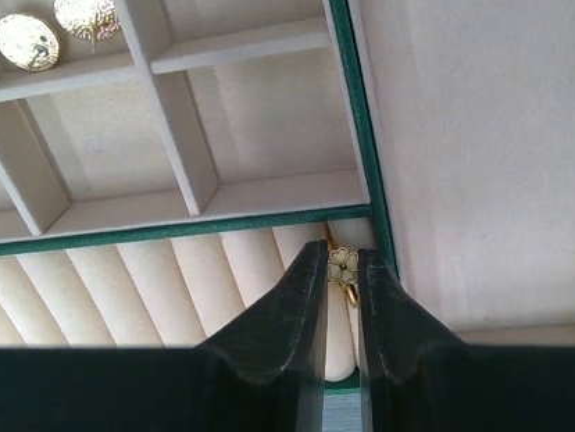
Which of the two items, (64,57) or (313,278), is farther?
(64,57)

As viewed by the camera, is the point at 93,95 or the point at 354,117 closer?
the point at 354,117

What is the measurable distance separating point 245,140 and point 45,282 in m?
0.08

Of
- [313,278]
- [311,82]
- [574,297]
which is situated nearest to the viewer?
[313,278]

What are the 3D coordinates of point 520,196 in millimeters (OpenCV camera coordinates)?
(67, -6, 150)

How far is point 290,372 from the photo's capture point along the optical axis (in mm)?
69

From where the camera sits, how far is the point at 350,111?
0.13 metres

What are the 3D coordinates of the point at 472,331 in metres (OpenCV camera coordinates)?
(0.063, 0.039, 0.179)

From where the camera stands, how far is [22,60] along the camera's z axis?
152 mm

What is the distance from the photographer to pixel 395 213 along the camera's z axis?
16.1 centimetres

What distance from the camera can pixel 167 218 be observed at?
0.16 meters

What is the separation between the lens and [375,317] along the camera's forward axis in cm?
9.5

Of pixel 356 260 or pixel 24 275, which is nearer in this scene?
pixel 356 260

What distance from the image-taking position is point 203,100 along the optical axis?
15.0 cm

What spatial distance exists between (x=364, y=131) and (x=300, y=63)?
26mm

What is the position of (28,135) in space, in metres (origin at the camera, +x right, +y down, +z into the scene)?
(-0.073, -0.023, 0.162)

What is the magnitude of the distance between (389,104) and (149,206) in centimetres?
7.6

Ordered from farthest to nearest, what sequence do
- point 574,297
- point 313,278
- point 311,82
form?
point 574,297
point 311,82
point 313,278

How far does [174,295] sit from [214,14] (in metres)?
0.09

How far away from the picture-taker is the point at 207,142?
0.518 feet

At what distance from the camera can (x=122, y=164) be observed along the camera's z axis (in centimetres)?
16.7

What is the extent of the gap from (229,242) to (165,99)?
0.04 metres

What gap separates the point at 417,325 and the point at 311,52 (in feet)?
0.26
